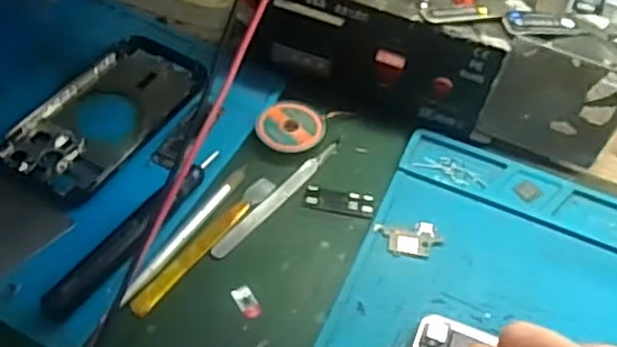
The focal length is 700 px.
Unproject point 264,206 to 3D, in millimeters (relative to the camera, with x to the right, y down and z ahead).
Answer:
(-28, 20, 433)

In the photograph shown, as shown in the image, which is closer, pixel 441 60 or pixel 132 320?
pixel 132 320

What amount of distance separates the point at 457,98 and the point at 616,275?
14.4cm

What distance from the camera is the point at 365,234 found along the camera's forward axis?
42.4cm

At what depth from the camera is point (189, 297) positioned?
388 millimetres

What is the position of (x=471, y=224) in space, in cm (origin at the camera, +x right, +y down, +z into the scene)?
(10.1, 3.1, 43.7)

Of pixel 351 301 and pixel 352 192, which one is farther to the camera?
pixel 352 192

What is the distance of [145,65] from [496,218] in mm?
262

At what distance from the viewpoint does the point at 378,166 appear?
45.8 centimetres

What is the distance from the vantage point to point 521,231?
0.437 m

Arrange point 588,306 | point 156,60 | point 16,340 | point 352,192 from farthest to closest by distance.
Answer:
point 156,60
point 352,192
point 588,306
point 16,340

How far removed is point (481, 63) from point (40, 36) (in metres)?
0.318

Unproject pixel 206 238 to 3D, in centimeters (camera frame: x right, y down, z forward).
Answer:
(-6.0, 3.9, 41.1)

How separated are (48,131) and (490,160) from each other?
290 mm

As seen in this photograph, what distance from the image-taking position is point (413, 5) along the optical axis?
0.434 m

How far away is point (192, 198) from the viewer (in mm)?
419

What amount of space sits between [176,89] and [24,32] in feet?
0.436

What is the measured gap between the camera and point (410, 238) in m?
0.422

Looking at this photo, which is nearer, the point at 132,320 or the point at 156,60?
the point at 132,320

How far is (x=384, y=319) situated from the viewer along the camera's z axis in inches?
15.26

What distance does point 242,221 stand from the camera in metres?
0.424

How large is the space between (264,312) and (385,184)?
119 mm

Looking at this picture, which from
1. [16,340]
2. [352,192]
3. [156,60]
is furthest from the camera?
[156,60]
